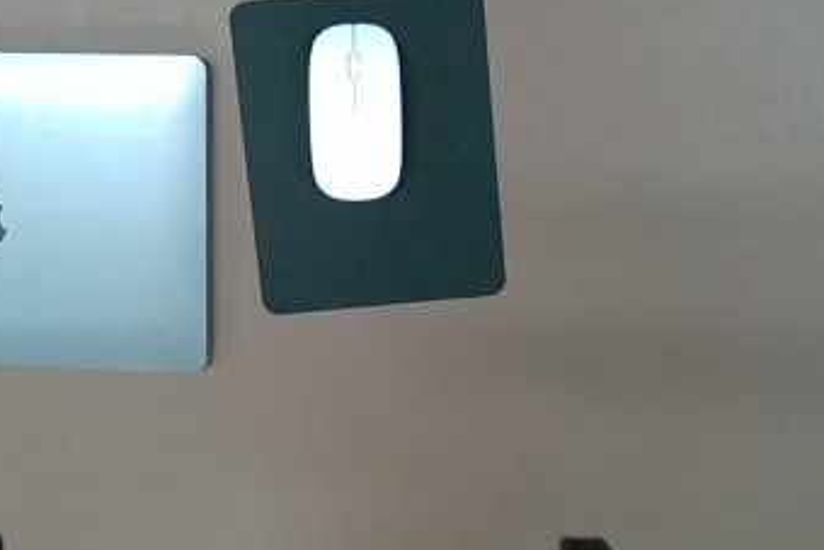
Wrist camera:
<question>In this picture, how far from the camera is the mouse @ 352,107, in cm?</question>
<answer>Roughly 59.6 centimeters.</answer>
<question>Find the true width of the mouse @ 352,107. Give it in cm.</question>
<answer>Roughly 5.8 centimeters.</answer>
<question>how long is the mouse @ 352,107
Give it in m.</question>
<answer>Roughly 0.110 meters.</answer>
